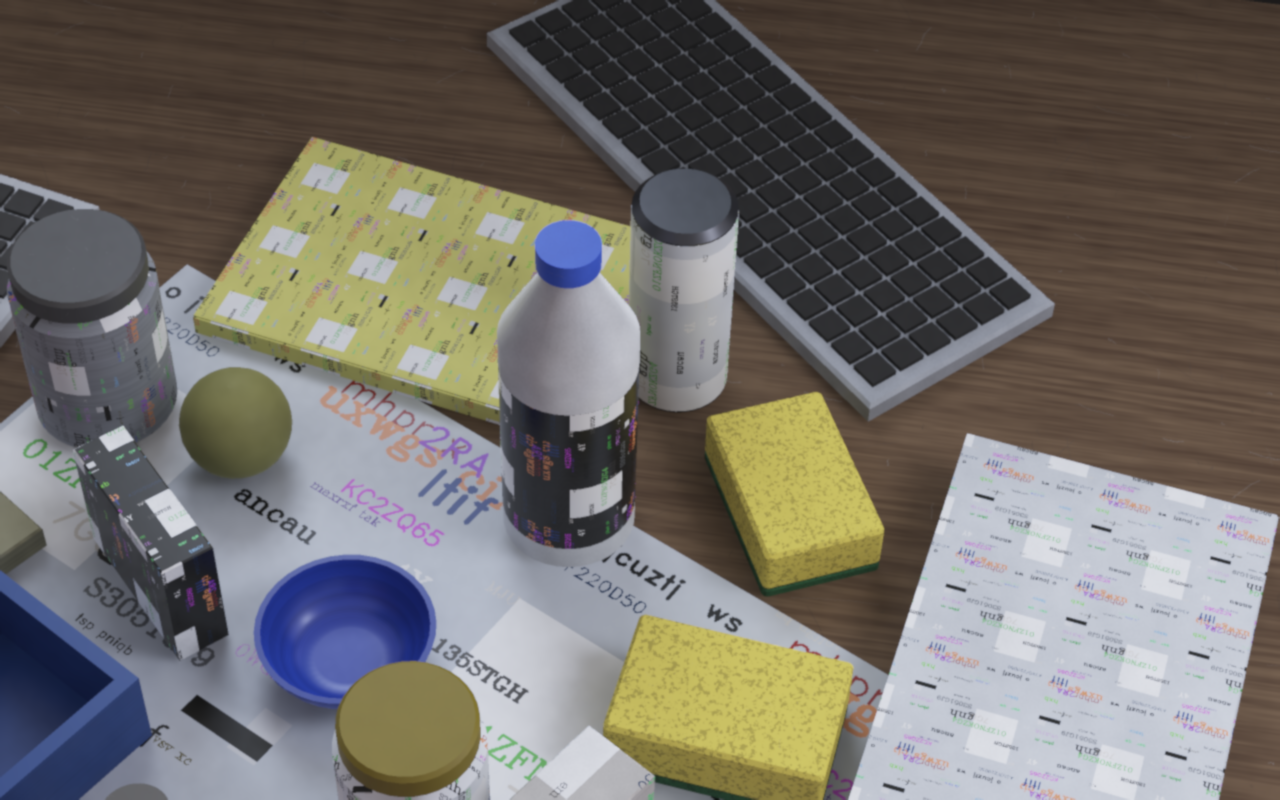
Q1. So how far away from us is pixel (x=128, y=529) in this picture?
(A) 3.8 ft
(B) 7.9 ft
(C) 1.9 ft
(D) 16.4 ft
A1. A

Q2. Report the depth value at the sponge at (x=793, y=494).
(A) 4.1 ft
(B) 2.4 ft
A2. A

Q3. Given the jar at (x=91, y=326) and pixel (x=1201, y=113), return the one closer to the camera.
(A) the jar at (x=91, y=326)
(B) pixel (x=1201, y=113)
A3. A

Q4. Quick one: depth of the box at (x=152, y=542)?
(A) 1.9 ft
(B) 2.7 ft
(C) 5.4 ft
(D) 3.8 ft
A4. D

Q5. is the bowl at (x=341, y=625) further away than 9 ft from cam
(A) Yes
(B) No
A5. B

